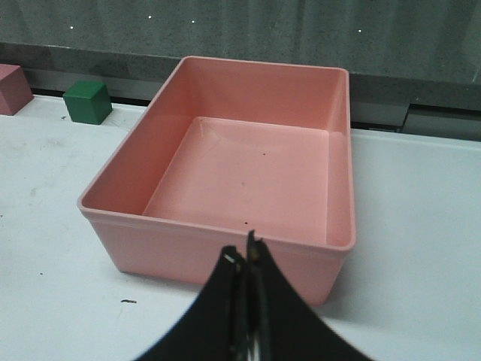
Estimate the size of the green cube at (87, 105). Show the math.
True size ~ 6.5 cm
Edge pixels: (87, 81), (87, 122)
Size in pixels = 122 - 81 = 41 px
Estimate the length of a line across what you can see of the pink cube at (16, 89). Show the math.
True size ~ 7.6 cm
Edge pixels: (16, 65), (16, 112)
Size in pixels = 112 - 65 = 47 px
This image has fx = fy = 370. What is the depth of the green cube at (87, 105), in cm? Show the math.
Depth = focal length * true size / size in pixels = 370 * 6.5 / 41 = 58.7 cm
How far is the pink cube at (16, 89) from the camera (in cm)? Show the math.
Depth = focal length * true size / size in pixels = 370 * 7.6 / 47 = 59.8 cm
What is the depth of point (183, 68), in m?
0.529
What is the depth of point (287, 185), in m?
0.483
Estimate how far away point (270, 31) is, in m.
0.627
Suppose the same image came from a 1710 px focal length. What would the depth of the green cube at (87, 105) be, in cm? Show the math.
Depth = focal length * true size / size in pixels = 1710 * 6.5 / 41 = 271.1 cm
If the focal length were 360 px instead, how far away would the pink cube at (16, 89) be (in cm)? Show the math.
Depth = focal length * true size / size in pixels = 360 * 7.6 / 47 = 58.2 cm
